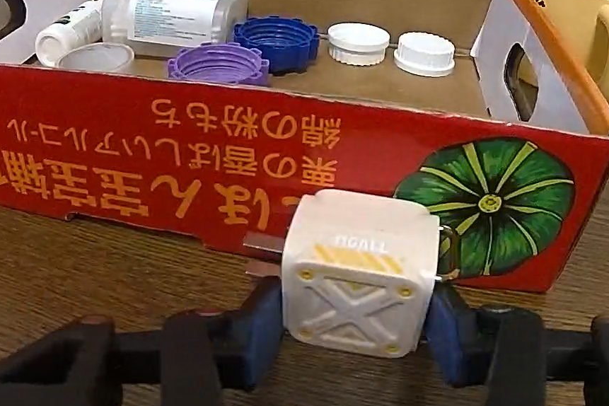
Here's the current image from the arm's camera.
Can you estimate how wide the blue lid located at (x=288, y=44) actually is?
0.045 metres
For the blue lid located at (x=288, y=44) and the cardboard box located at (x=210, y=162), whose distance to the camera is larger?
the blue lid
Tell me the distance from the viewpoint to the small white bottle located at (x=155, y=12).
0.290 metres
